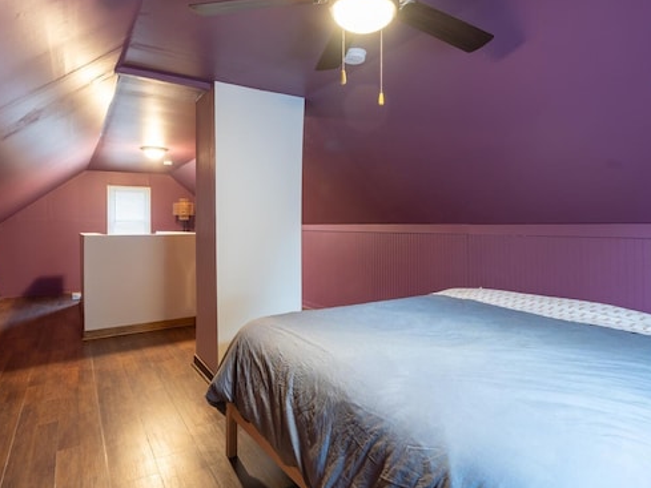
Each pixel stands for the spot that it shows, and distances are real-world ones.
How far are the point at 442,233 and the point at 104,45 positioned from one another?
9.44 feet

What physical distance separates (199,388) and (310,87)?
239cm

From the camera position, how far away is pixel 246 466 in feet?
6.60

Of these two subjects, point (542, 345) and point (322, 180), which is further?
point (322, 180)

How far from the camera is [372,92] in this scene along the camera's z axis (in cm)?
261

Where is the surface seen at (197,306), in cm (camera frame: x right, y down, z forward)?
(-109, 53, 333)

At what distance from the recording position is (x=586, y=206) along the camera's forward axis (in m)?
2.44

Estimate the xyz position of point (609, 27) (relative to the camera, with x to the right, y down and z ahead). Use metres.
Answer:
(1.17, -0.90, 1.58)

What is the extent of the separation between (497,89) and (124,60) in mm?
2280

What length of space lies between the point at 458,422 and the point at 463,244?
255cm

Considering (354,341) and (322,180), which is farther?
(322,180)

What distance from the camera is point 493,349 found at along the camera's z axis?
1.56 meters

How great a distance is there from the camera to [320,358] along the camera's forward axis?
1.50 m

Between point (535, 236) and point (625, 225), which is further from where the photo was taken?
point (535, 236)

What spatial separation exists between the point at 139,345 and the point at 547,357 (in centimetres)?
366

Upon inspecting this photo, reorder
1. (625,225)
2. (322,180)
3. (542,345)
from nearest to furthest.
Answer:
(542,345) → (625,225) → (322,180)

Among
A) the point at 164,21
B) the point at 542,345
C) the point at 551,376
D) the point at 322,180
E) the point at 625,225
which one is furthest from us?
the point at 322,180

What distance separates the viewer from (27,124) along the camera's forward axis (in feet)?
8.55

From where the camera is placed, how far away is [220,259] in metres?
2.87

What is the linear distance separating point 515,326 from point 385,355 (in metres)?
0.85

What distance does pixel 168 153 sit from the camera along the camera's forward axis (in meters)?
5.33

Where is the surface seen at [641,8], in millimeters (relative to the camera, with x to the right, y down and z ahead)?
(1219, -912, 1473)

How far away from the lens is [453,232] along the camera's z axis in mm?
3440
